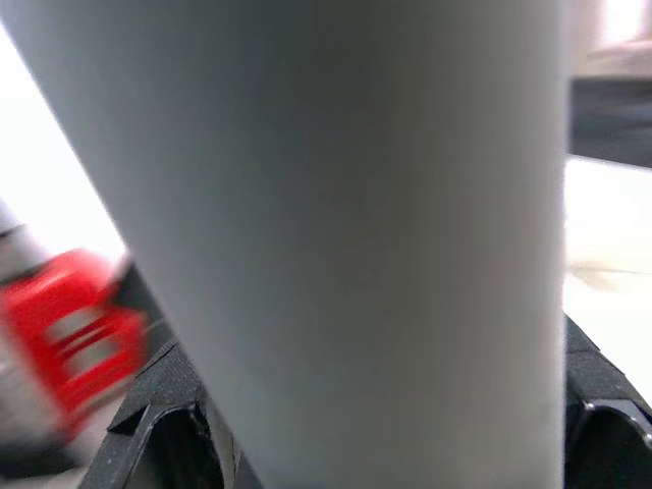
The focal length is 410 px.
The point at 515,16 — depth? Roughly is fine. 4 centimetres
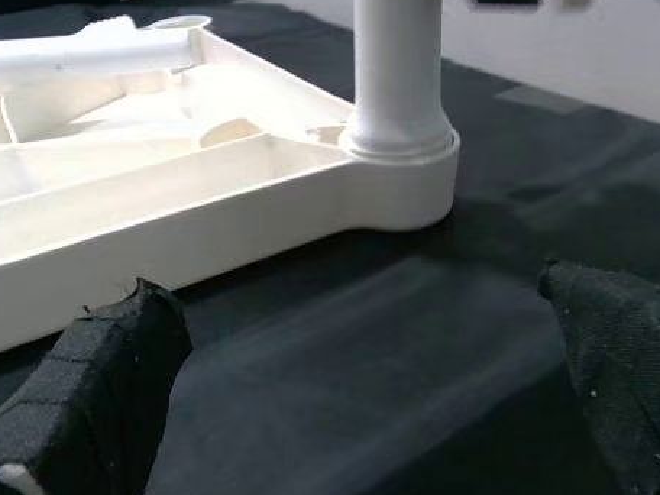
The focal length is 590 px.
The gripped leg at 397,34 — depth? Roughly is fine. 24 centimetres
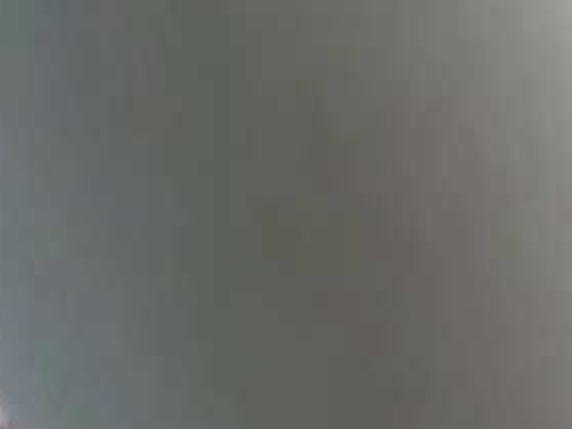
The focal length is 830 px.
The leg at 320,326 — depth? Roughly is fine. 5 centimetres
